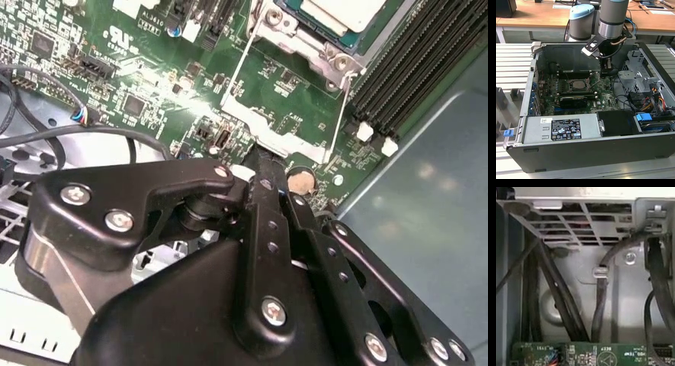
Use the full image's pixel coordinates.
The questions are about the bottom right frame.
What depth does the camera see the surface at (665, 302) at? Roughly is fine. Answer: Depth: 134 millimetres.
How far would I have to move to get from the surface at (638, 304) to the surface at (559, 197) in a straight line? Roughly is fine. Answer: My estimate is 106 millimetres.
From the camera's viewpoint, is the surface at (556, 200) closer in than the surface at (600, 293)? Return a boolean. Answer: True
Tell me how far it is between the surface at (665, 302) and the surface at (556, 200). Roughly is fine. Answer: Best guess: 60 millimetres.
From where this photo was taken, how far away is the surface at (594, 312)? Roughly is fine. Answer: The camera is 223 millimetres from the surface at (594, 312).
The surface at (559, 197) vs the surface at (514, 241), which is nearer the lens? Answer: Looks like the surface at (559, 197).
